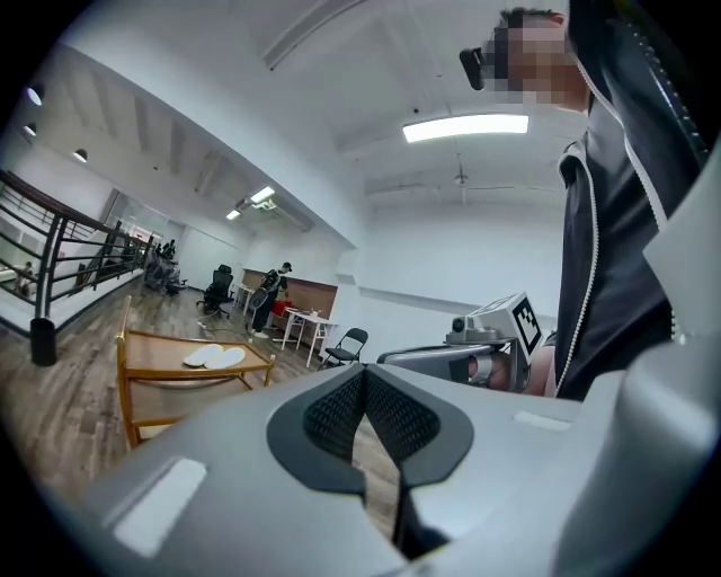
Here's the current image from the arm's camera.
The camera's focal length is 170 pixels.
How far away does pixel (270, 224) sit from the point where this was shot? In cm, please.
Depth: 553.2 centimetres.
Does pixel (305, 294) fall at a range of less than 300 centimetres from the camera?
no
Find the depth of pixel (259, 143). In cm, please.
The depth is 133.8 centimetres.
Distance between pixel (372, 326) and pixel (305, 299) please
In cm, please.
I'd say 184.1 centimetres.
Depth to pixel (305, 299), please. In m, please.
Estimated at 3.767 metres.
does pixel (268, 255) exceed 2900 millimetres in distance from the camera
yes
